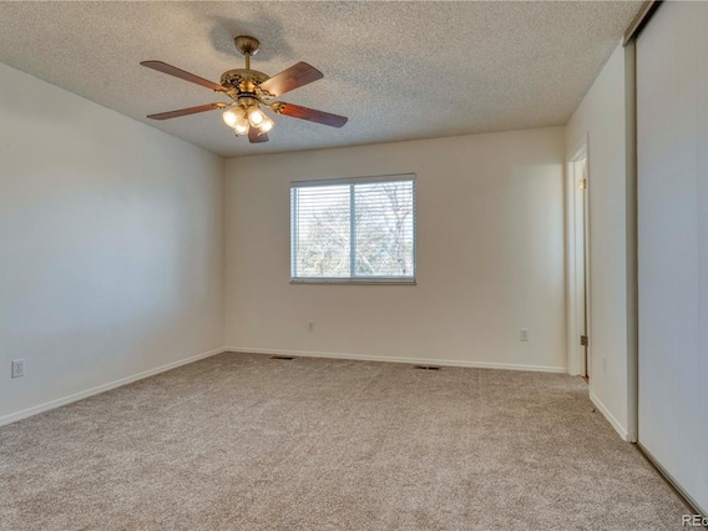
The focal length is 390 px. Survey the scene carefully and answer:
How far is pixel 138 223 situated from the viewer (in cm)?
385

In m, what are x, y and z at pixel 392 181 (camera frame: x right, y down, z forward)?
(0.43, -0.95, 4.42)

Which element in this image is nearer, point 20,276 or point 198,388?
point 20,276

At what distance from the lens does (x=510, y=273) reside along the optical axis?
4021mm

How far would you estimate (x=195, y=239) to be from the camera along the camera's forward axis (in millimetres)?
4601

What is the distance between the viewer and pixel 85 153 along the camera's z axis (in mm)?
3316

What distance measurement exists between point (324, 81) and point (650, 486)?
3149 mm

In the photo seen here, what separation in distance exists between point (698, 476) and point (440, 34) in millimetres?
2567

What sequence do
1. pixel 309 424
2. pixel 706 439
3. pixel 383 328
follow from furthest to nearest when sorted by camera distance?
pixel 383 328
pixel 309 424
pixel 706 439

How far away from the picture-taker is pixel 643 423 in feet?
7.17

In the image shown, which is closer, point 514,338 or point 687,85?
point 687,85

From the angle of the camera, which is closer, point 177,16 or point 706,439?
point 706,439

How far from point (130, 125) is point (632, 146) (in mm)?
4081

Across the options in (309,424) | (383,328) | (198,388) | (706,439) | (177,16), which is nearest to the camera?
(706,439)

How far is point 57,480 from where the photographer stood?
2.02 m

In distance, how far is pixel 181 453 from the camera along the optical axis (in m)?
2.29

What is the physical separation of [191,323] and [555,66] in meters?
4.29

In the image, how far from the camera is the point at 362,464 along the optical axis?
83.6 inches

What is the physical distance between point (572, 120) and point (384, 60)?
80.9 inches

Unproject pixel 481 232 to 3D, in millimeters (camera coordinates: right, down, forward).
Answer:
(1357, -350, 4102)

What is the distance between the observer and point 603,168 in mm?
2707

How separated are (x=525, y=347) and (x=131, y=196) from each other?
4.17 m

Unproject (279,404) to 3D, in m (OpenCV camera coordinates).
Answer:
(-0.58, 1.09, 3.07)
